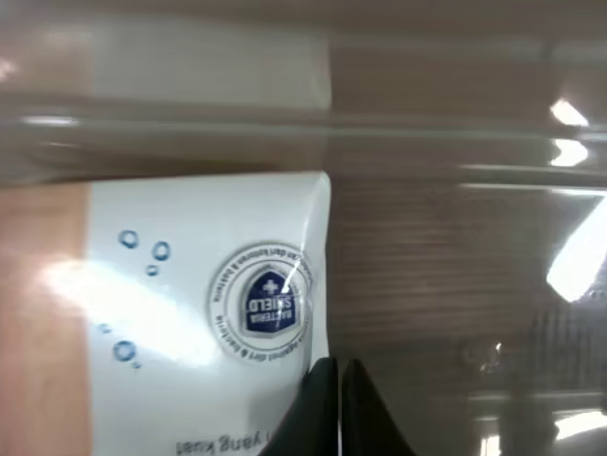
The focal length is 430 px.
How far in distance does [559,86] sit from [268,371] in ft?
0.43

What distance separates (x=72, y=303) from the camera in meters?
0.08

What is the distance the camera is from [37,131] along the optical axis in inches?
5.06

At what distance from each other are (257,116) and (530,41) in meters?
0.09

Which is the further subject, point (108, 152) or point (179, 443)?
point (108, 152)

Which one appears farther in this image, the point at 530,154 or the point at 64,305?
the point at 530,154

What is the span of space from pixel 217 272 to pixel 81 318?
0.03 meters

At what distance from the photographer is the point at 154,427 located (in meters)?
0.07

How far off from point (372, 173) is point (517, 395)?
0.09 m

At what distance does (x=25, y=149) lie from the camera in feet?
0.42

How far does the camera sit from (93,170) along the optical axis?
0.13 metres

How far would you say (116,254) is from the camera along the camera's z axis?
7.9cm

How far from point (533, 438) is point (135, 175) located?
156mm

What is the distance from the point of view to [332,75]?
13.1cm

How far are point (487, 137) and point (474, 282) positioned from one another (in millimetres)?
48

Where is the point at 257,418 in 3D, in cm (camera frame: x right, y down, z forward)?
(-0.8, 3.4, 7.6)

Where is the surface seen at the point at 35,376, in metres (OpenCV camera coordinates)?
(-0.046, 0.026, 0.078)

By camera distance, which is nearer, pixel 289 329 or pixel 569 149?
pixel 289 329

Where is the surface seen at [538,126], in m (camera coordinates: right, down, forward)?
(0.078, -0.034, 0.133)

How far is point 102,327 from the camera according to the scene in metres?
0.08

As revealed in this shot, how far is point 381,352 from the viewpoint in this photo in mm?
135
